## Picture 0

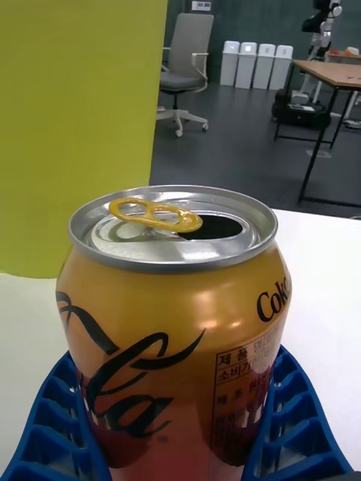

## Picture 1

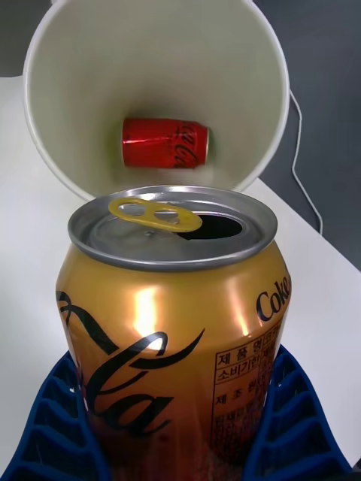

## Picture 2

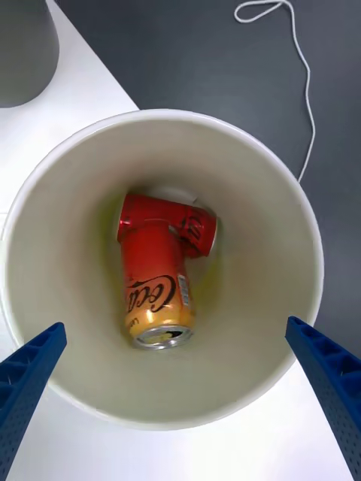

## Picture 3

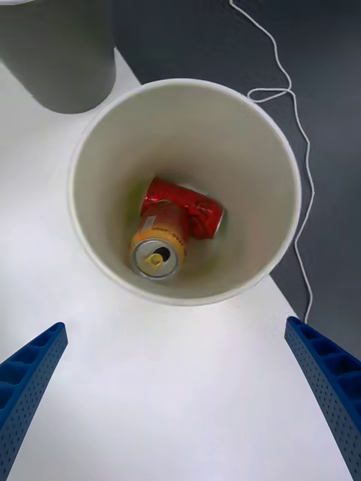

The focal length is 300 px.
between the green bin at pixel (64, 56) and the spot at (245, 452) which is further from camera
spot at (245, 452)
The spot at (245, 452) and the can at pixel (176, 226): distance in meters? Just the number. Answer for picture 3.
0.36
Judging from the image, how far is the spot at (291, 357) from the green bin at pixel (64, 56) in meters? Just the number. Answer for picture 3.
0.52
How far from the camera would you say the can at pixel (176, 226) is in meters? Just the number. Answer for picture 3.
0.37
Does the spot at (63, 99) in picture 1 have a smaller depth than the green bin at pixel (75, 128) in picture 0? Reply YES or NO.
NO
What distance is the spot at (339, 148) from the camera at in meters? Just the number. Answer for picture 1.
0.56
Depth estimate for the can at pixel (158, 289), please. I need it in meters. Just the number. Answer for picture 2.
0.29
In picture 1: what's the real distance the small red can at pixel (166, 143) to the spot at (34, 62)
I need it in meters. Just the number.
0.19
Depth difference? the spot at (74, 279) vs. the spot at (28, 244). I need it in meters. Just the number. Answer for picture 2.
0.08
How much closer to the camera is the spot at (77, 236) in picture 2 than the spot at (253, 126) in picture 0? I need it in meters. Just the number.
2.45
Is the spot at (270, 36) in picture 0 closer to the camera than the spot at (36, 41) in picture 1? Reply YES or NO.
NO
